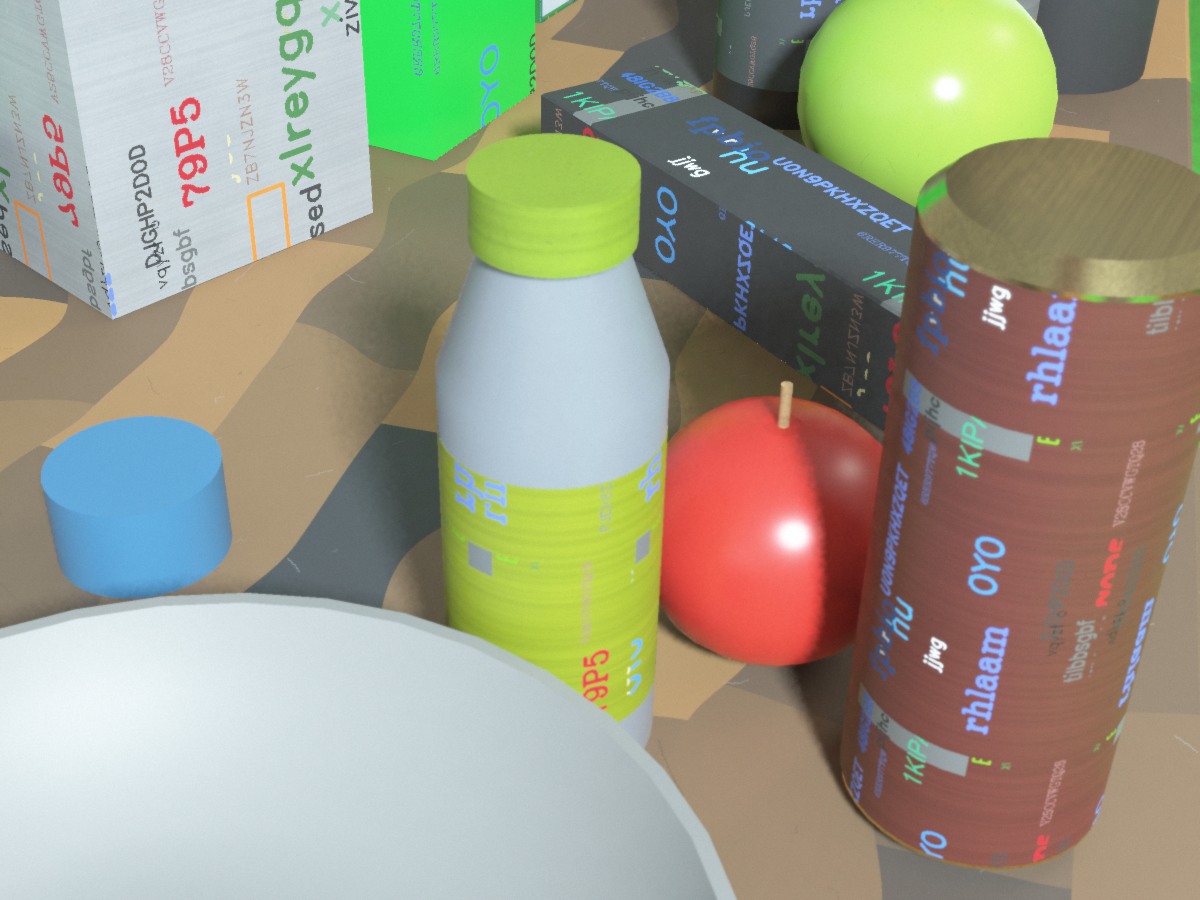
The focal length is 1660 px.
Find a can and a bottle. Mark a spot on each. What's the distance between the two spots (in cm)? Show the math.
Can: pixel (1024, 494), depth ≈ 27.1 cm
Bottle: pixel (556, 423), depth ≈ 28.9 cm
Difference in the image plane ≈ 7.8 cm
Depth difference = 28.9 - 27.1 = 1.8 cm
Straight-line distance = sqrt(difference in the image plane^2 + depth difference^2) = sqrt(7.8^2 + 1.8^2) = 8.0 cm
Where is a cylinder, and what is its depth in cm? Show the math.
Pixel: (137, 506)
Edges: (49, 519), (226, 494)
Size in the image = sqrt((226 - 49)^2 + (519 - 494)^2) = 179 px
Physical size ≈ 4.0 cm
Depth = focal length * physical size / size in the image = 1660 * 4.0 / 179 = 37.1 cm
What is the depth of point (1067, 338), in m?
0.254
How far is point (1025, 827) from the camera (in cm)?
31.4
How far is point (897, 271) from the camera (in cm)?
44.9
